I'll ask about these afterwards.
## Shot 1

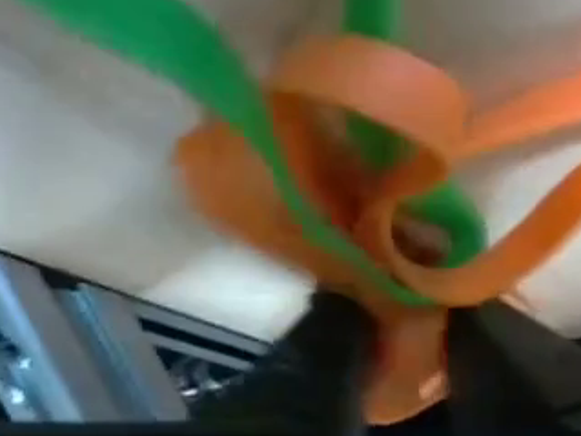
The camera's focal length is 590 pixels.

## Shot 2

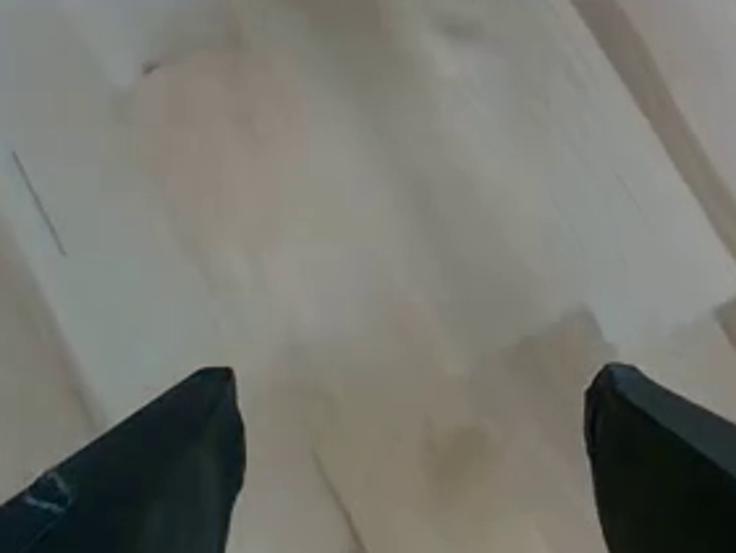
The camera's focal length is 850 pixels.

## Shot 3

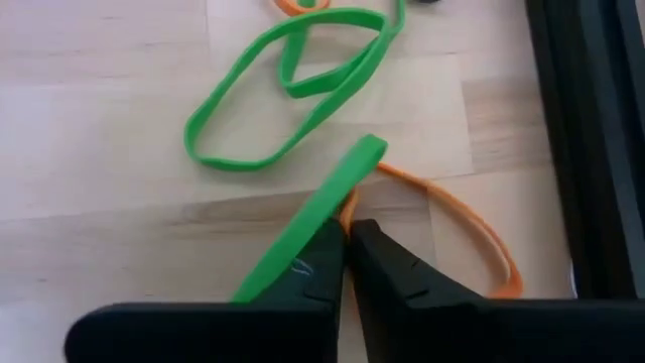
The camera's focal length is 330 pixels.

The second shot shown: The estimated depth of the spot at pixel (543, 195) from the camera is 0.247 m.
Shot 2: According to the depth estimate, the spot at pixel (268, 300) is 0.245 m from the camera.
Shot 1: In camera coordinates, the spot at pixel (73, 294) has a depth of 0.104 m.
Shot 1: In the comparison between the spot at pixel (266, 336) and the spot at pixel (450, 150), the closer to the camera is the spot at pixel (450, 150).
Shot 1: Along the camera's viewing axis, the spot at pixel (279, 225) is 0.083 m out.
